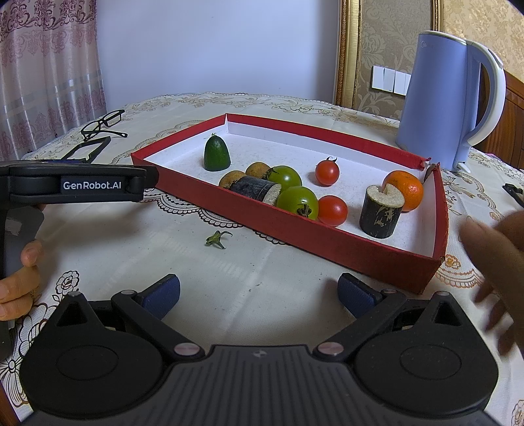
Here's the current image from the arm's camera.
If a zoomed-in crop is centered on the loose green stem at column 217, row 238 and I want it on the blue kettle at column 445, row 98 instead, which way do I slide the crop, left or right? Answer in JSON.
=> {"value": "right"}
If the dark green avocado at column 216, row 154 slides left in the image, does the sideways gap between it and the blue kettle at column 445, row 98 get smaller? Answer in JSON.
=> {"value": "no"}
